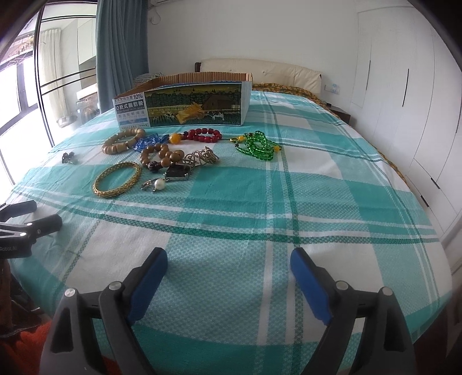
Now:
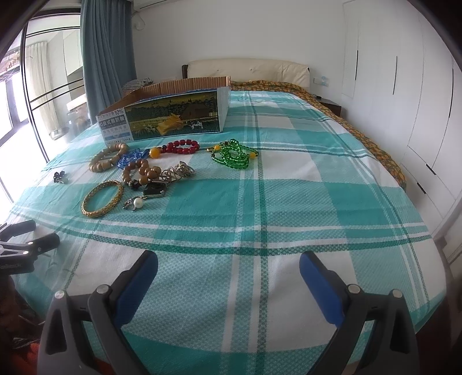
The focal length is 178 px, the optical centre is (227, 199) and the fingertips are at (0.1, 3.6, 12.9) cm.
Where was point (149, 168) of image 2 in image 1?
[170, 152]
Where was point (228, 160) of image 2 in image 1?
[253, 151]
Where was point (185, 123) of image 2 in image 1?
[206, 113]
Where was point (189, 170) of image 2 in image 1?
[214, 156]
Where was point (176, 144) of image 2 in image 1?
[198, 132]
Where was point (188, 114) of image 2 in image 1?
[210, 104]
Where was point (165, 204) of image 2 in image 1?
[190, 188]
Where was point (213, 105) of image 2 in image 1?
[237, 97]
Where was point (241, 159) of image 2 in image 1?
[266, 150]
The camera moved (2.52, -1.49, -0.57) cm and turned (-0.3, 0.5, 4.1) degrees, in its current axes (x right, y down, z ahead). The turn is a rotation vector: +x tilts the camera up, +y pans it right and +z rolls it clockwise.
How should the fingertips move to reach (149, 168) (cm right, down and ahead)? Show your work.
Match in image 1: (170, 152)
Lens distortion: too large to triangulate
Depth ≈ 21.7 cm
Right of the camera ≈ -10.3 cm
Down from the camera ≈ -4.1 cm
Offset = (right, down, depth) - fingertips = (-10.3, -4.1, 21.7) - (0.1, 3.6, 12.9) = (-10.4, -7.7, 8.8) cm
Would closing now pinch that exact spot? no
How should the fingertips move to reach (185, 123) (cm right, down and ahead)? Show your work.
Match in image 1: (206, 113)
Lens distortion: too large to triangulate
Depth ≈ 29.9 cm
Right of the camera ≈ -7.7 cm
Down from the camera ≈ -13.9 cm
Offset = (right, down, depth) - fingertips = (-7.7, -13.9, 29.9) - (0.1, 3.6, 12.9) = (-7.8, -17.5, 17.0) cm
Would closing now pinch that exact spot? no
